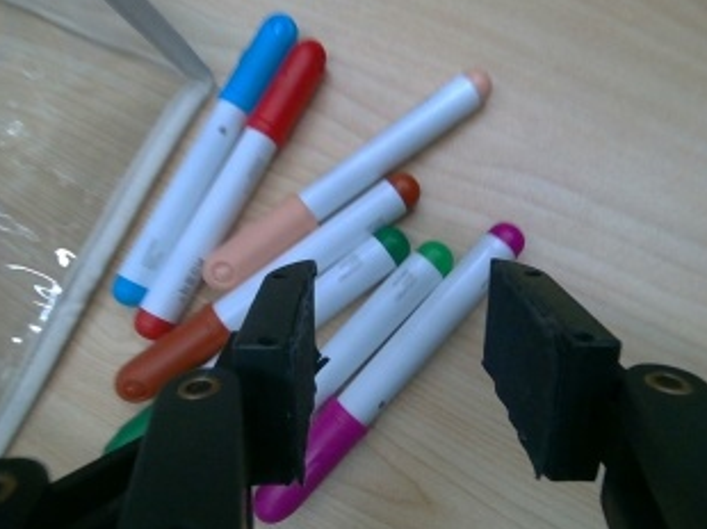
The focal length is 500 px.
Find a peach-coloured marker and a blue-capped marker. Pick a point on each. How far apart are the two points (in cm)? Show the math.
Peach-coloured marker: at (261, 240), depth ≈ 18.7 cm
Blue-capped marker: at (274, 39), depth ≈ 20.4 cm
Difference in the image plane ≈ 8.4 cm
Depth difference = 20.4 − 18.7 = 1.7 cm
Total distance = √(difference in the image plane² + depth difference²) = √(8.4² + 1.7²) = 8.6 cm
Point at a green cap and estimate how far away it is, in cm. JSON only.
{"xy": [388, 235], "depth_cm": 18.5}
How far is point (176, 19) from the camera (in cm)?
22.9
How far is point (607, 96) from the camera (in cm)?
20.2
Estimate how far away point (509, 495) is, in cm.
17.4
